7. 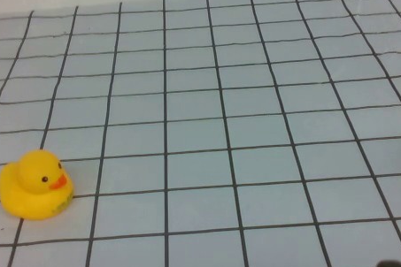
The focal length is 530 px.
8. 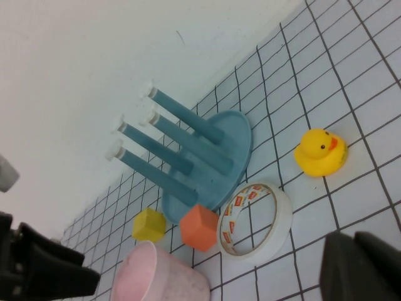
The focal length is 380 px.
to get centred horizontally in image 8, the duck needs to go left.
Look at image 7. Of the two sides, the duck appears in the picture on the left.
